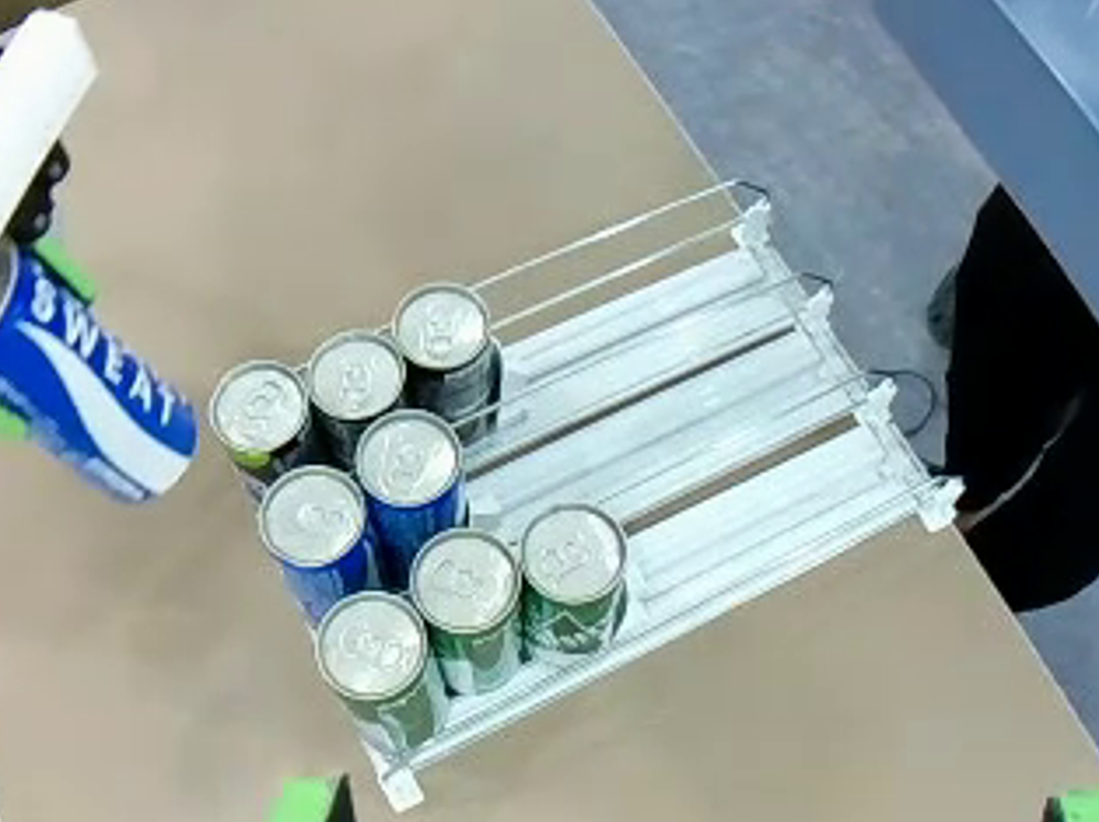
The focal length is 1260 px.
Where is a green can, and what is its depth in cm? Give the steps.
Pixel: (572, 554)
Endpoints: (523, 582), (624, 582)
Size in pixels = 624 - 523 = 101 px
Real size ~ 4.7 cm
Distance from the camera = focal length * real size / size in pixels = 1260 * 4.7 / 101 = 58.6 cm
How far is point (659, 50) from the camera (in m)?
2.046
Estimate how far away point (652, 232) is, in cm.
83.6
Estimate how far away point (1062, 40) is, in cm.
65.4
